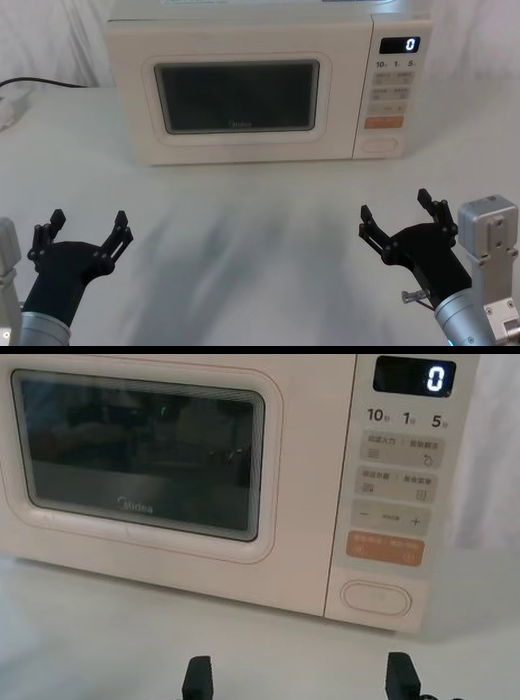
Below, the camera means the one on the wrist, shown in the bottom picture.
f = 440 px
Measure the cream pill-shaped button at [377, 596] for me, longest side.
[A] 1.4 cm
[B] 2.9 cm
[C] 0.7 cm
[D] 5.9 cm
[D] 5.9 cm
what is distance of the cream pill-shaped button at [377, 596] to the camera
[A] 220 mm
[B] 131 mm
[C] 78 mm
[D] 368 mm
[D] 368 mm
